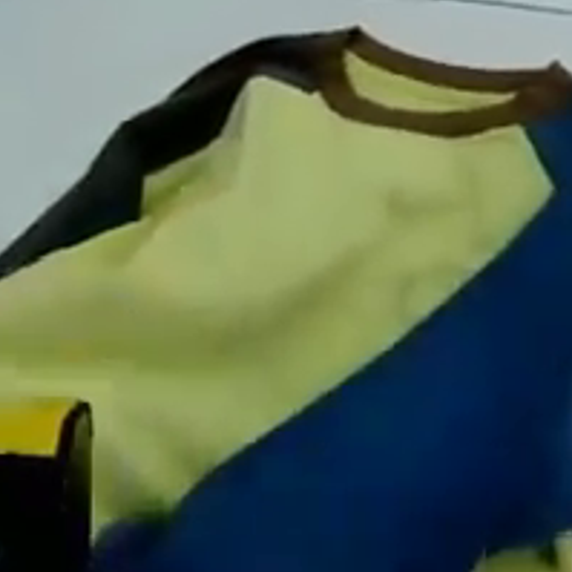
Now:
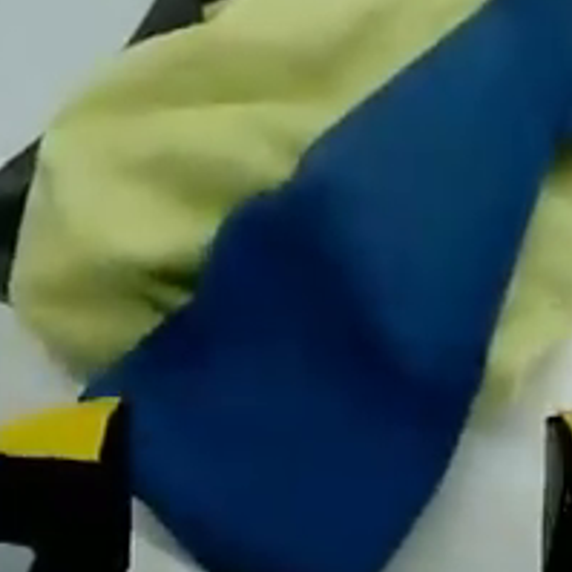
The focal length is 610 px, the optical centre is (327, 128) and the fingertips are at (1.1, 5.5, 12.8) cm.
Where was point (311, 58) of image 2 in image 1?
[248, 319]
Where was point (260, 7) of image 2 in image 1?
[198, 227]
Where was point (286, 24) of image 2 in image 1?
[224, 261]
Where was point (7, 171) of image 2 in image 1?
out of view
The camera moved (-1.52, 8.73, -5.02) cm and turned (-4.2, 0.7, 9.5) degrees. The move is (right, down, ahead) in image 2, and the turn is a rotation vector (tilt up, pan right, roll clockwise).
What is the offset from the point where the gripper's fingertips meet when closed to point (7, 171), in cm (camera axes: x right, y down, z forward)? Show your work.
In image 1: out of view, so can't triangulate
Estimated depth: about 27.7 cm
Right of the camera: about -16.1 cm
Down from the camera: about 2.1 cm
From the fingertips = (right, down, depth) - fingertips = (-16.1, 2.1, 27.7) - (1.1, 5.5, 12.8) = (-17.2, -3.4, 14.9) cm
Between the fingers? no
